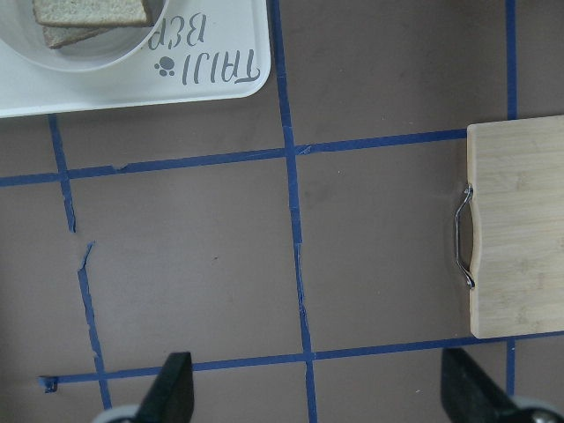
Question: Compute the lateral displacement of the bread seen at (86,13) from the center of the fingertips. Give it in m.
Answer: left by 0.195 meters

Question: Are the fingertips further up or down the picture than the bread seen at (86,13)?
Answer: down

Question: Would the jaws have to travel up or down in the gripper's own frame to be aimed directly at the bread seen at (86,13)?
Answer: up

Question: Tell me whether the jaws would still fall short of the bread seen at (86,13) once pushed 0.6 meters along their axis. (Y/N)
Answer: N

